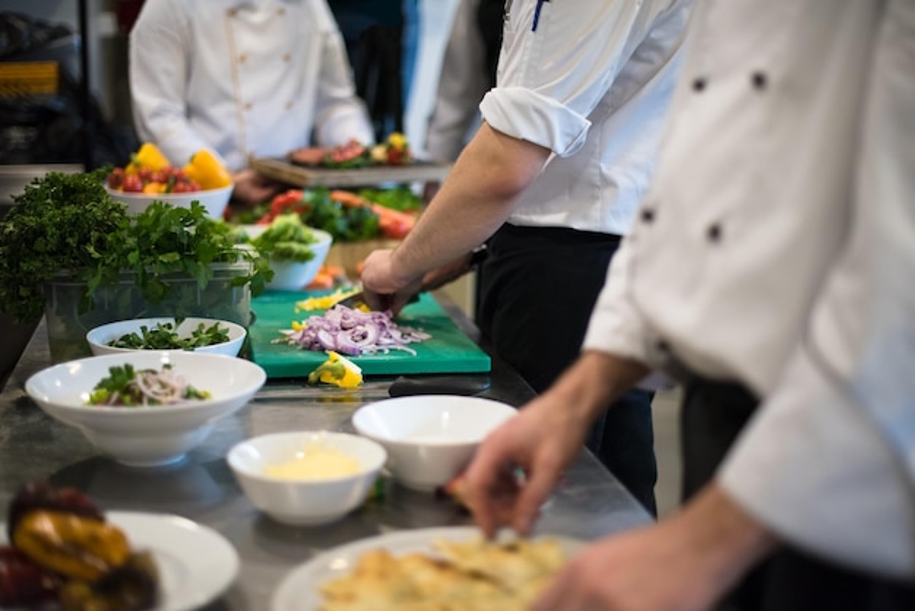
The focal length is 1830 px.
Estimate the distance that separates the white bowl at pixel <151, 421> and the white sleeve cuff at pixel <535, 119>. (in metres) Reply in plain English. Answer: They're about 0.60 m apart.
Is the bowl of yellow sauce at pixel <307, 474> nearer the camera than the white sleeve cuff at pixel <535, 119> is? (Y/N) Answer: Y
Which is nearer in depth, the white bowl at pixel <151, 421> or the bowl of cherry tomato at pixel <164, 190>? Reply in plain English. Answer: Closer: the white bowl
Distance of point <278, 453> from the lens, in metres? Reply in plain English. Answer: About 1.85 m from the camera.
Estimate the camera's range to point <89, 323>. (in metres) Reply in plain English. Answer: I'd say 2.24 m.
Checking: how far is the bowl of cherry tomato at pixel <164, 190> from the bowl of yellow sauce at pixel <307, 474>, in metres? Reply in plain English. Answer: Somewhere around 1.06 m.
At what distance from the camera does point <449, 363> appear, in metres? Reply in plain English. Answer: Roughly 2.25 m from the viewpoint.
